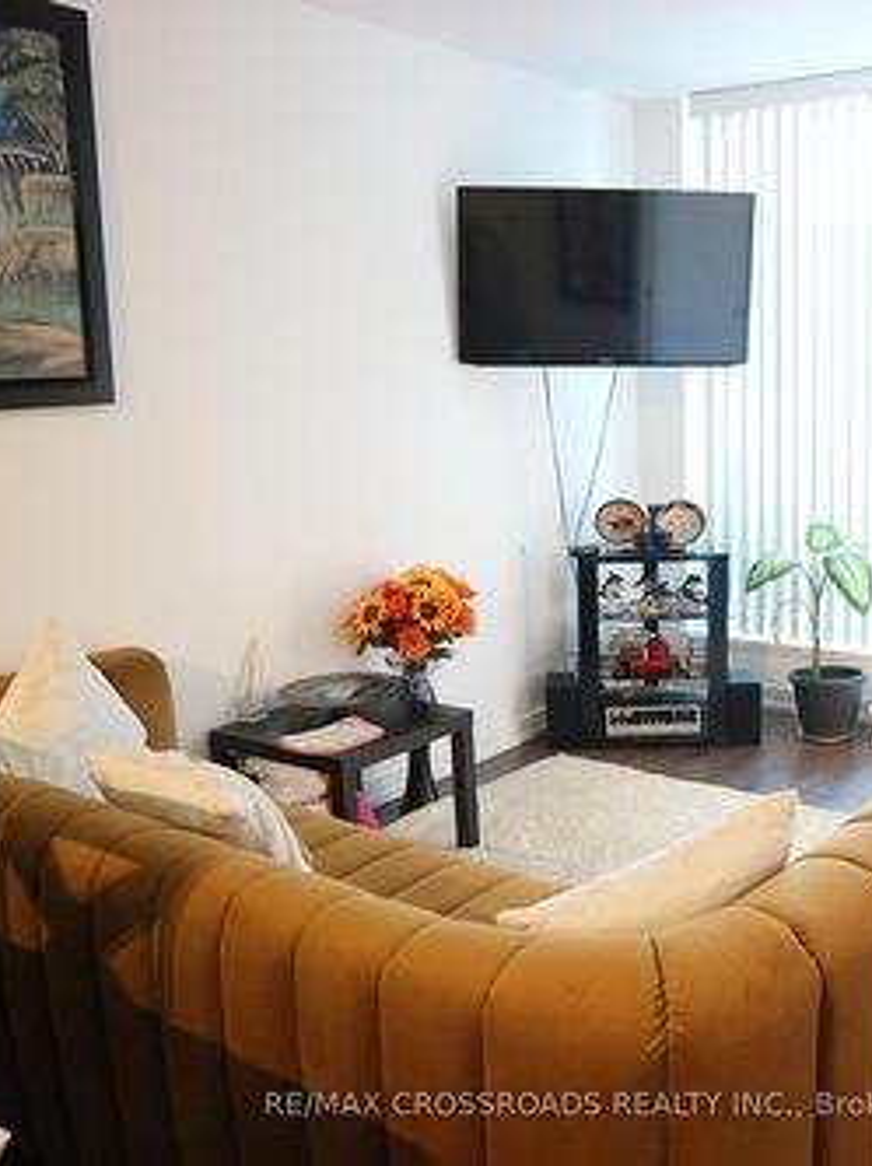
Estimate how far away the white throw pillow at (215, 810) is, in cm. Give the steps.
Endpoints: (90, 768), (301, 843)
Actual size ~ 37.5 cm
Apparent size = sqrt((301 - 90)**2 + (843 - 768)**2) = 224 px
Focal length ~ 1200 px
Depth = focal length * actual size / apparent size = 1200 * 37.5 / 224 = 200.9 cm
